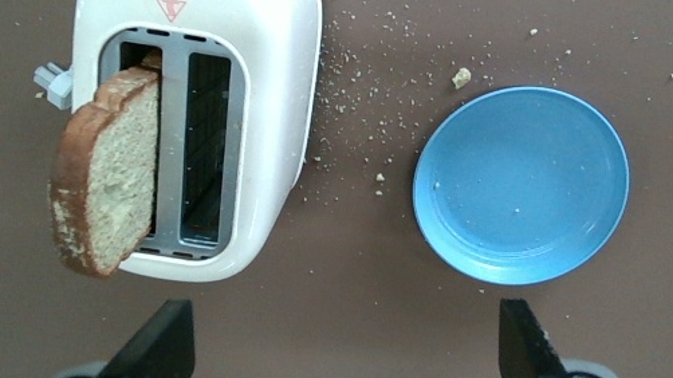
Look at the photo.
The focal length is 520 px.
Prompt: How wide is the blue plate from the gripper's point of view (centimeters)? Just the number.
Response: 19.5

